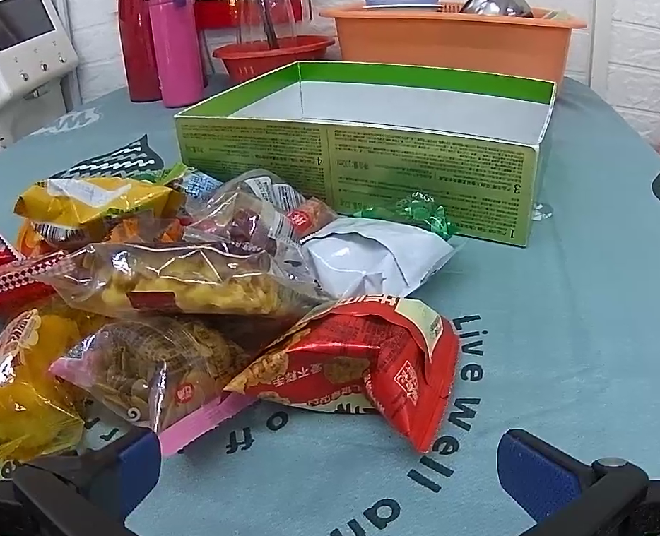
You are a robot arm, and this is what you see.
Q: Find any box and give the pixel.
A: x=364, y=140
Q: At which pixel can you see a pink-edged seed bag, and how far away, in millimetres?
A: x=145, y=366, 187 millimeters
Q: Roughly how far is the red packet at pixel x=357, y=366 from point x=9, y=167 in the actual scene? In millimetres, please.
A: 609 millimeters
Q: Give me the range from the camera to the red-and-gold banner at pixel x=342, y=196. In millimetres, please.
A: red-and-gold banner not found
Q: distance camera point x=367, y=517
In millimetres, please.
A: 180 millimeters
